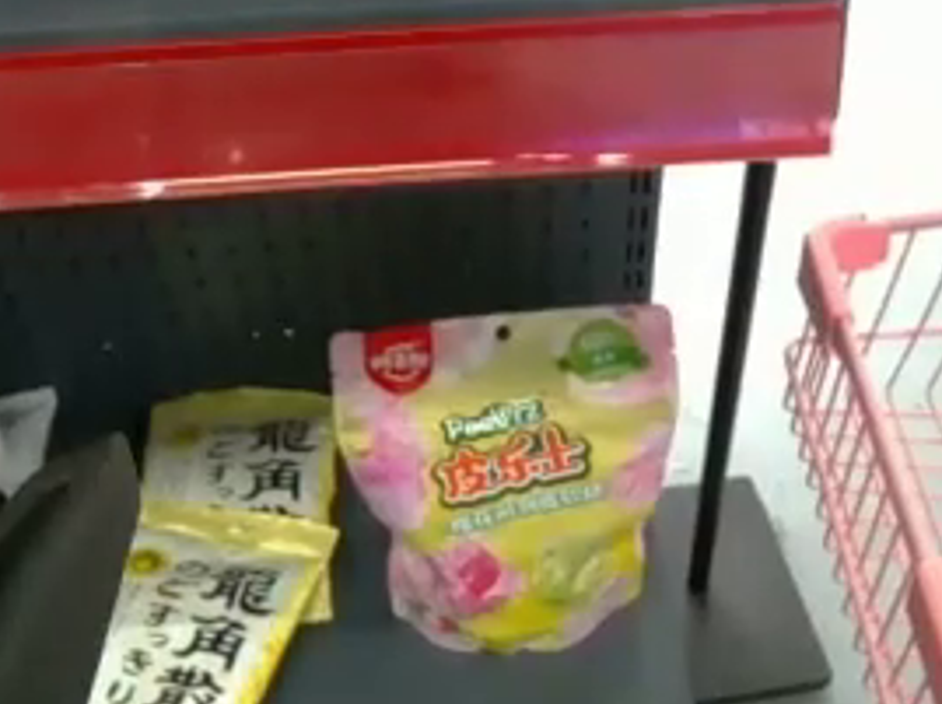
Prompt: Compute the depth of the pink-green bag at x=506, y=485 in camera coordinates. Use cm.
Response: 59.3 cm

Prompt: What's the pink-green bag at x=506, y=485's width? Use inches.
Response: 6.2 in

